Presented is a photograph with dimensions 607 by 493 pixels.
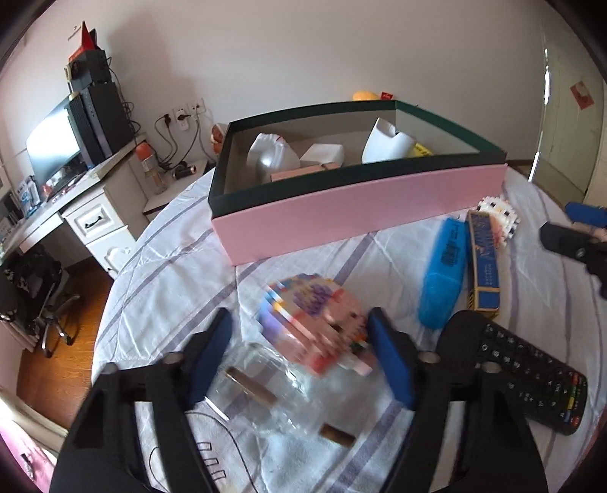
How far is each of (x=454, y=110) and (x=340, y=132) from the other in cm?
164.0

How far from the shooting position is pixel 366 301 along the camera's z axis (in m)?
0.14

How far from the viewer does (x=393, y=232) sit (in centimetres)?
17.7

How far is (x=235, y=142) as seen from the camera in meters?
0.30

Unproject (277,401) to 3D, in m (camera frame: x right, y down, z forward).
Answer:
(-0.010, 0.077, 0.100)

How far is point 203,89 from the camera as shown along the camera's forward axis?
922mm

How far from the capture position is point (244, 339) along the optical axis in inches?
5.10

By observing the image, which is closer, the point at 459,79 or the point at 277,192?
the point at 277,192

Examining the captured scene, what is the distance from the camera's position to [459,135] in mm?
210

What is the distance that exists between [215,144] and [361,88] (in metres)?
0.88

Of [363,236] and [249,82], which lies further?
[249,82]

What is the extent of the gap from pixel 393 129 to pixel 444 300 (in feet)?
0.64

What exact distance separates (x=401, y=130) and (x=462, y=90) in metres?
1.63

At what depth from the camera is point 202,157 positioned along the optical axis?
1166mm

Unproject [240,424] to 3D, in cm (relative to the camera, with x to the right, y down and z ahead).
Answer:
(-2.9, 8.9, 9.2)

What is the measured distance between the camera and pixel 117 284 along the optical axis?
18.0cm

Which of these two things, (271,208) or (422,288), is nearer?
(422,288)
